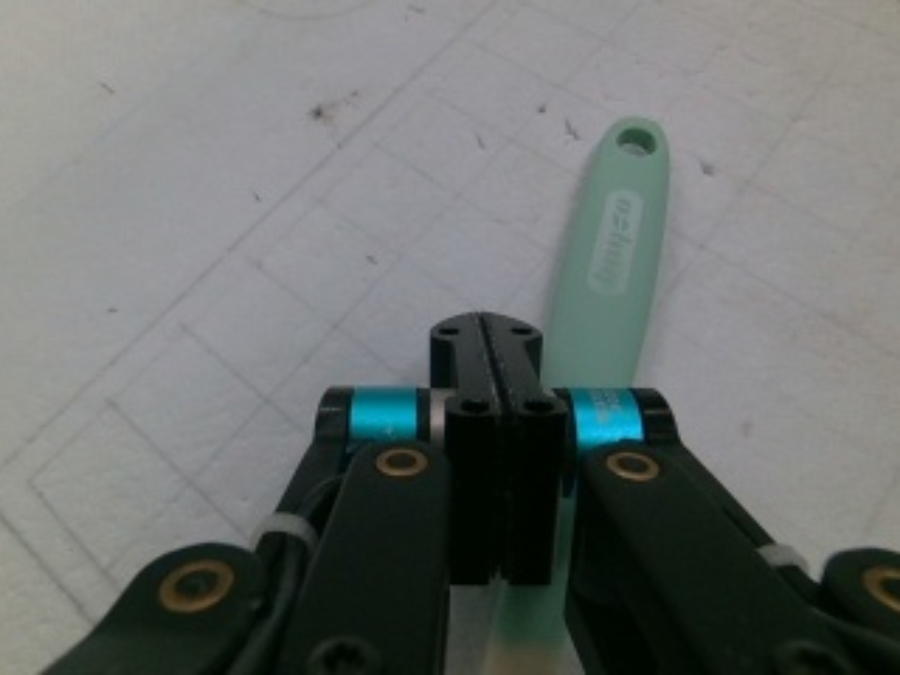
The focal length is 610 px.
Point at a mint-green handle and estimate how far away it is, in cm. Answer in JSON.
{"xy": [597, 319], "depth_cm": 11.1}
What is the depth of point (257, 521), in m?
0.106
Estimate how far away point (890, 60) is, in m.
0.141
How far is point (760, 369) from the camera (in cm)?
11.1
